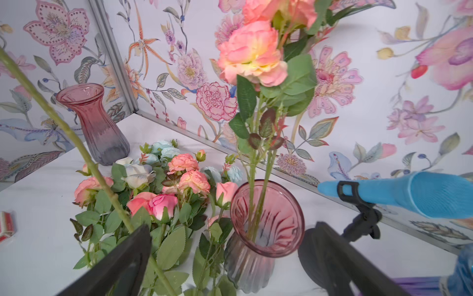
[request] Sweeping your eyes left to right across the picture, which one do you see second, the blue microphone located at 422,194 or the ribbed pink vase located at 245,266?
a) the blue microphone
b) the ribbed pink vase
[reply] a)
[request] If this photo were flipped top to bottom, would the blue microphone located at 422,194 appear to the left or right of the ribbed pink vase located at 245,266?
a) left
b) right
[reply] b)
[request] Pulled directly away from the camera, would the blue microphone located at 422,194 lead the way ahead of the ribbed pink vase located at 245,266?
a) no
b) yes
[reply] a)
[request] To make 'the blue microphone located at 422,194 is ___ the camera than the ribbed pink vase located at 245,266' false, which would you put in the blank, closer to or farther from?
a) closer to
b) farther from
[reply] b)
